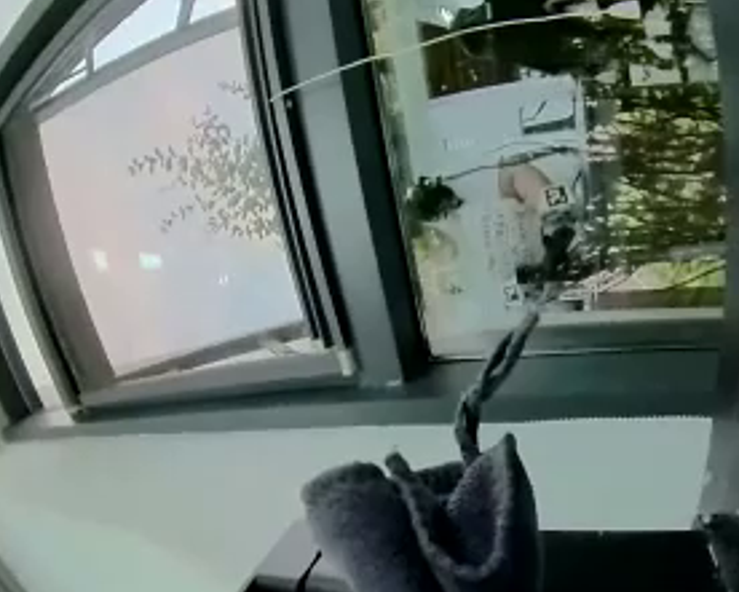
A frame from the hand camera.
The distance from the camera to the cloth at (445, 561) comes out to 73 millimeters.
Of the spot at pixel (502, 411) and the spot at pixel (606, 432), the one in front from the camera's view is the spot at pixel (606, 432).
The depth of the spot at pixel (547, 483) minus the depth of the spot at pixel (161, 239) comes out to -452 millimeters.
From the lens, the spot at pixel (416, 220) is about 559 millimeters away.
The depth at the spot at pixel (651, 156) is 448 millimeters.
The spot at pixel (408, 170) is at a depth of 567 millimeters.
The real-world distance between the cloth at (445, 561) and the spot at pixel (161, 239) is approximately 801 millimeters.
